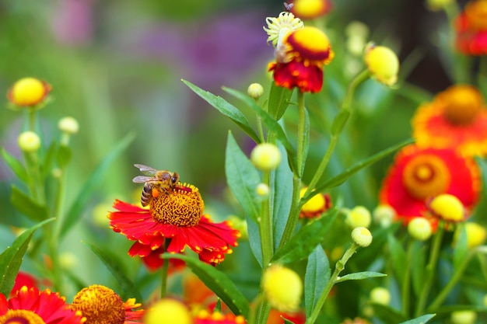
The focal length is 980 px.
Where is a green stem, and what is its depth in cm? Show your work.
Location: (430, 270)
Endpoints: (418, 316), (443, 221)
Size in pixels = sqrt((443 - 418)^2 + (316 - 221)^2) = 98 px
Actual size ≈ 3.6 cm
Distance from the camera = focal length * actual size / size in pixels = 980 * 3.6 / 98 = 36.0 cm
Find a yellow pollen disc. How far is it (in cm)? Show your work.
Location: (178, 207)
Endpoints: (150, 210), (204, 203)
Size in pixels = sqrt((204 - 150)^2 + (210 - 203)^2) = 54 px
Actual size ≈ 1.7 cm
Distance from the camera = focal length * actual size / size in pixels = 980 * 1.7 / 54 = 30.9 cm
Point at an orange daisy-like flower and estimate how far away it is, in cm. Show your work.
Location: (173, 228)
Endpoints: (108, 217), (239, 235)
Size in pixels = sqrt((239 - 108)^2 + (235 - 217)^2) = 132 px
Actual size ≈ 4.2 cm
Distance from the camera = focal length * actual size / size in pixels = 980 * 4.2 / 132 = 31.2 cm
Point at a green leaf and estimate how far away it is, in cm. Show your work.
Location: (355, 169)
Endpoints: (303, 198), (411, 138)
Size in pixels = sqrt((411 - 303)^2 + (198 - 138)^2) = 124 px
Actual size ≈ 3.7 cm
Distance from the camera = focal length * actual size / size in pixels = 980 * 3.7 / 124 = 29.2 cm
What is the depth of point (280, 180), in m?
0.315
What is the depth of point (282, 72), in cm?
28.2
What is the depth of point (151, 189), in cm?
33.1
